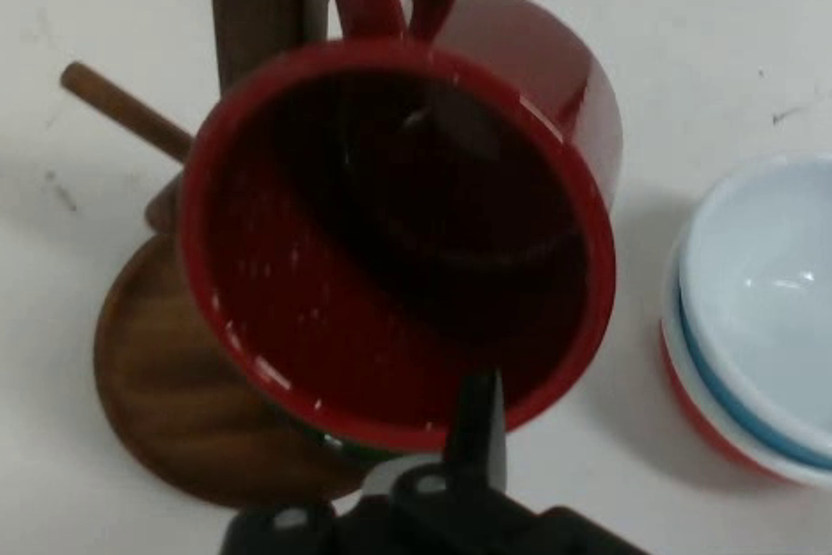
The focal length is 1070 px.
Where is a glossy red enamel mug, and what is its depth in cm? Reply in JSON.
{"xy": [394, 192], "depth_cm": 31.3}
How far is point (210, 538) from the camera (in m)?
0.424
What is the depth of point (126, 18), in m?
0.516
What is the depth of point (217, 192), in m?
0.239
